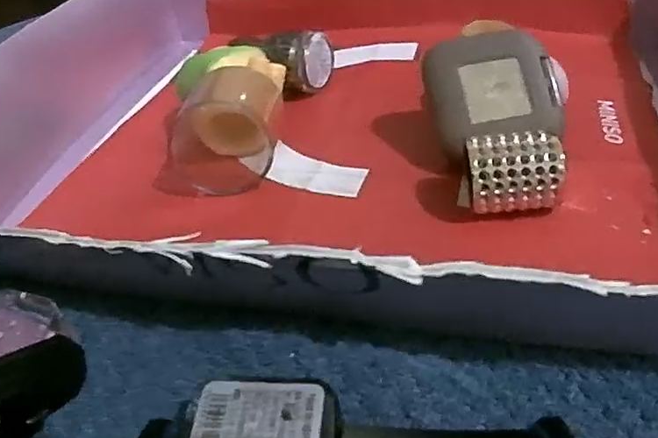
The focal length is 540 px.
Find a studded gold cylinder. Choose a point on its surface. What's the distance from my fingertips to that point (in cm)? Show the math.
Where the fingertips would meet: at (357, 432), depth: about 12.9 cm
Studded gold cylinder: at (515, 173), depth: about 15.8 cm
Ahead = object depth - fingertip depth = 15.8 - 12.9 = 2.9 cm
Right of the fingertips: about 4.9 cm
Down from the fingertips: about -7.1 cm
Total distance = sqrt(ahead^2 + right^2 + down^2) = sqrt(2.9^2 + 4.9^2 + (-7.1)^2) = 9.1 cm
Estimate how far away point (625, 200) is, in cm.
16.9
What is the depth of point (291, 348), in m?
0.146
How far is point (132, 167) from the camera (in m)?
0.220
